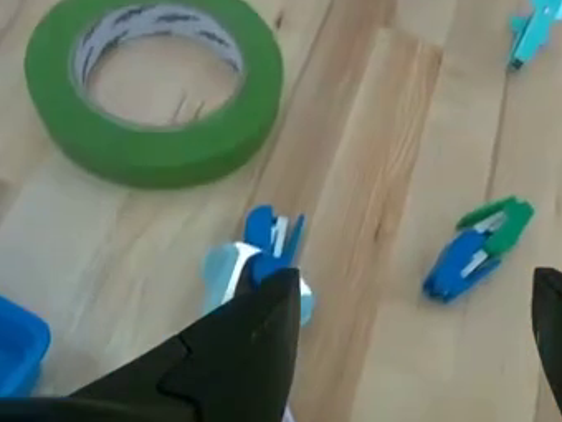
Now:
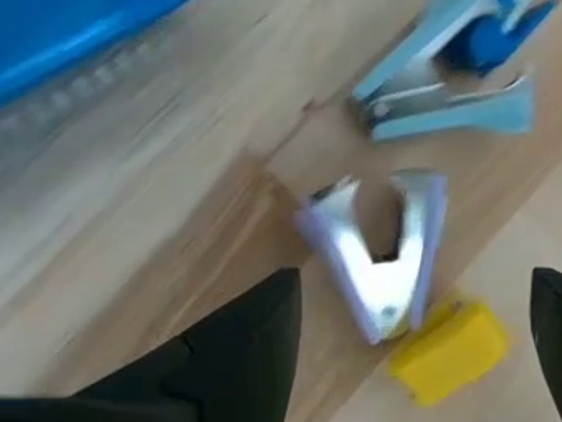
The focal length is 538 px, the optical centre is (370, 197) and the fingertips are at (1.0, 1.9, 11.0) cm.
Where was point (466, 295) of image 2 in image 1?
out of view
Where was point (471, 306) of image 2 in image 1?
out of view
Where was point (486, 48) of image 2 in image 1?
[268, 272]
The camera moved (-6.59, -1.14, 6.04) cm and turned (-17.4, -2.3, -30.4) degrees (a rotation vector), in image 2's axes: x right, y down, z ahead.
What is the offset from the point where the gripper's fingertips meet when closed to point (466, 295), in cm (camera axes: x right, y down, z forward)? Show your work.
Same point in image 1: out of view, so can't triangulate
Estimated depth: about 19.2 cm
Right of the camera = (x - centre x) * depth / focal length = (466 - 370) * 19.2 / 538 = 3.4 cm
Down from the camera = (y - centre y) * depth / focal length = (295 - 197) * 19.2 / 538 = 3.5 cm
From the fingertips = (right, down, depth) - fingertips = (3.4, 3.5, 19.2) - (1.0, 1.9, 11.0) = (2.4, 1.6, 8.2) cm
Between the fingers? no
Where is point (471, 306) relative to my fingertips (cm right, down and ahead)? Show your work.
Same point in image 1: out of view, so can't triangulate
Estimated depth: about 17.5 cm
Right of the camera = (x - centre x) * depth / focal length = (471 - 370) * 17.5 / 538 = 3.3 cm
Down from the camera = (y - centre y) * depth / focal length = (306 - 197) * 17.5 / 538 = 3.5 cm
From the fingertips = (right, down, depth) - fingertips = (3.3, 3.5, 17.5) - (1.0, 1.9, 11.0) = (2.3, 1.6, 6.5) cm
Between the fingers? no
